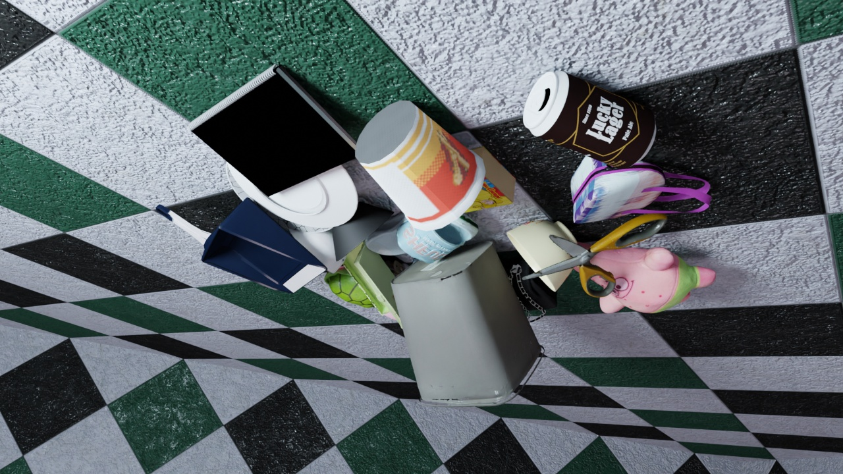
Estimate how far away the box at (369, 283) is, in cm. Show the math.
Endpoints: (348, 254), (401, 325)
Real size ~ 16.9 cm
Apparent size = sqrt((401 - 348)**2 + (325 - 254)**2) = 89 px
Focal length ~ 600 px
Depth = focal length * real size / apparent size = 600 * 16.9 / 89 = 113.9 cm
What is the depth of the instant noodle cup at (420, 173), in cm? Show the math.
Endpoints: (372, 118), (466, 211)
Real size ~ 16.2 cm
Apparent size = sqrt((466 - 372)**2 + (211 - 118)**2) = 132 px
Depth = focal length * real size / apparent size = 600 * 16.2 / 132 = 73.6 cm
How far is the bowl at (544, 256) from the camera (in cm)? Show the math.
Endpoints: (508, 230), (557, 290)
Real size ~ 12.0 cm
Apparent size = sqrt((557 - 508)**2 + (290 - 230)**2) = 77 px
Depth = focal length * real size / apparent size = 600 * 12.0 / 77 = 93.5 cm
